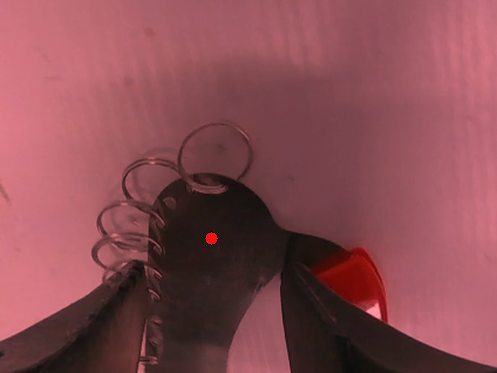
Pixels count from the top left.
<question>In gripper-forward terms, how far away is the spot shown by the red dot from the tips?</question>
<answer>about 0.009 m</answer>
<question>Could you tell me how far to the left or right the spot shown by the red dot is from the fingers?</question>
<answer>left by 0.001 m</answer>
